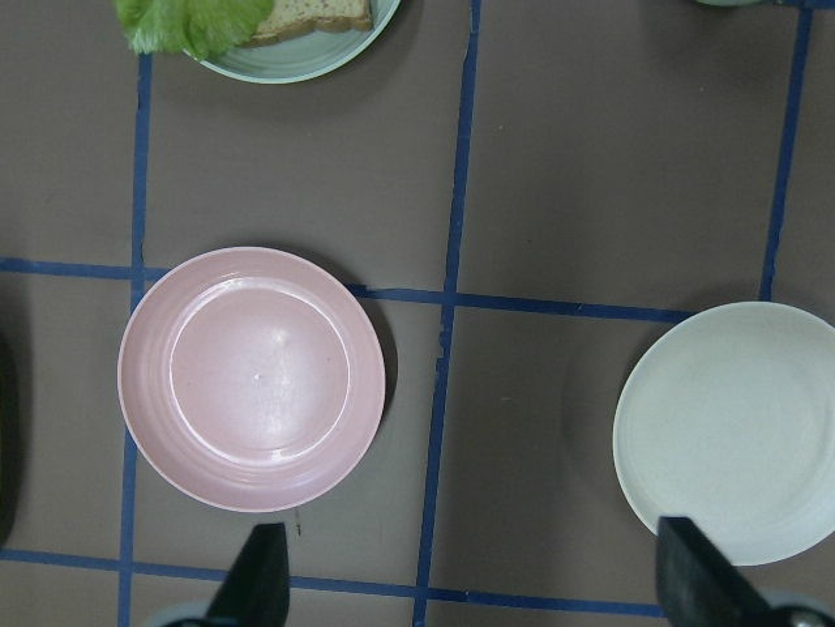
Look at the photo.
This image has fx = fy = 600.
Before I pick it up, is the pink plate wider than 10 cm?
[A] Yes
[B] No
A
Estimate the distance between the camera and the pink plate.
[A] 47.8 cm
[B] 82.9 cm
A
